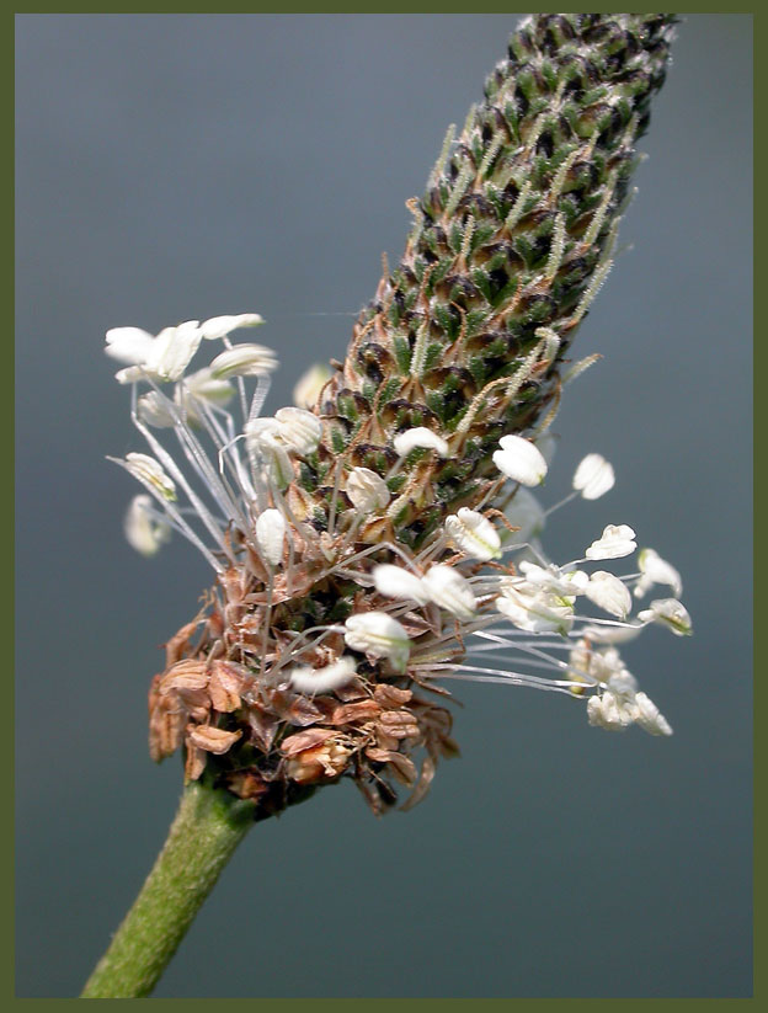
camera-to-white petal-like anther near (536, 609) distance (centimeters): 4
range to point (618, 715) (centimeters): 5
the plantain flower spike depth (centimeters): 4
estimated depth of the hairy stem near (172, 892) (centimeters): 5
